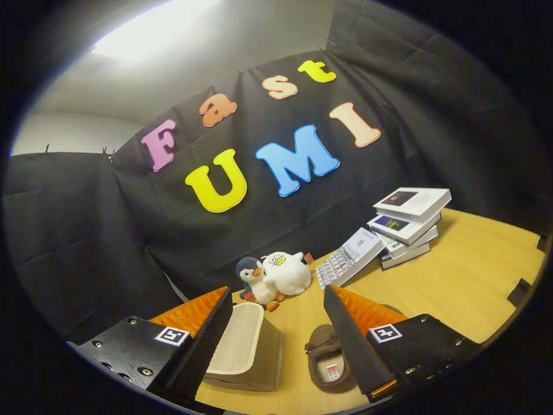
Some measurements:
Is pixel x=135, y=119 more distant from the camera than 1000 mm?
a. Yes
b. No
a.
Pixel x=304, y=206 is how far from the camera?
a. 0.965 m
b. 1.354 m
a.
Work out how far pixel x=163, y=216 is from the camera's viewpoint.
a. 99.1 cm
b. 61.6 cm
a.
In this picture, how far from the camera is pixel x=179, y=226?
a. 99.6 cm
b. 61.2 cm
a.
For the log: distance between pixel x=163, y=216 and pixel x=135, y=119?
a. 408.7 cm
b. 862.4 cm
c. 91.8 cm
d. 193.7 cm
d.
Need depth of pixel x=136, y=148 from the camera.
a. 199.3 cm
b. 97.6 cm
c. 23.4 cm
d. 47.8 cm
b.
